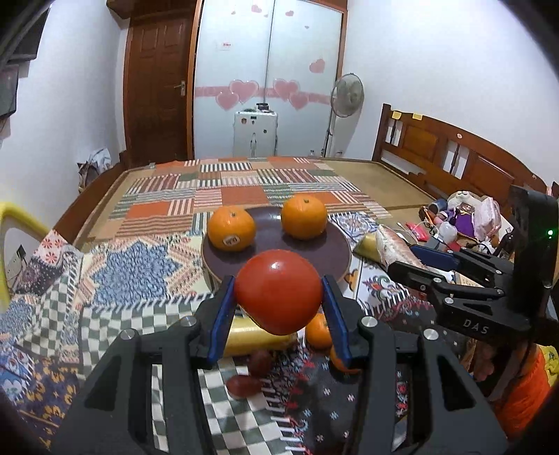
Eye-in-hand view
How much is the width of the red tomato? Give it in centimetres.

4.6 cm.

